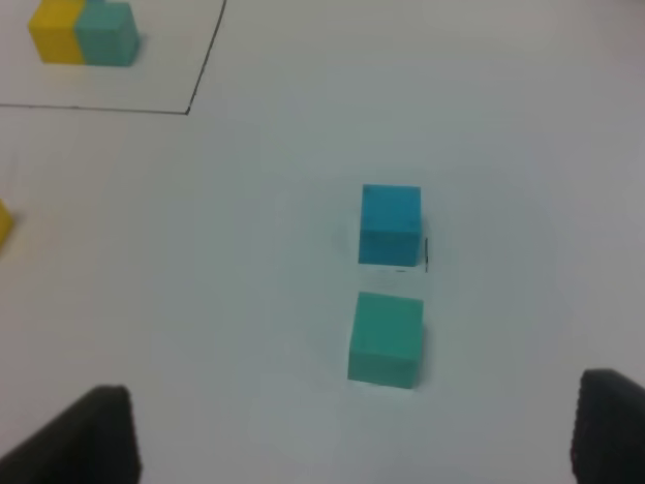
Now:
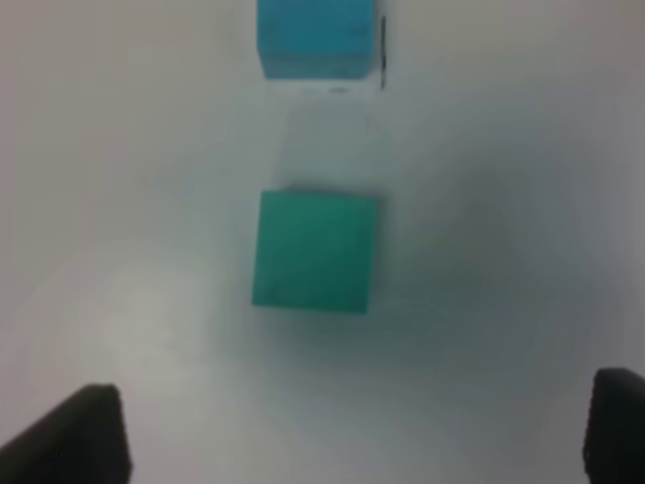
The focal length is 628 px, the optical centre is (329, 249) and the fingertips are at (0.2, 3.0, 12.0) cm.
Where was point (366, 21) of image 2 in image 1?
[418, 221]
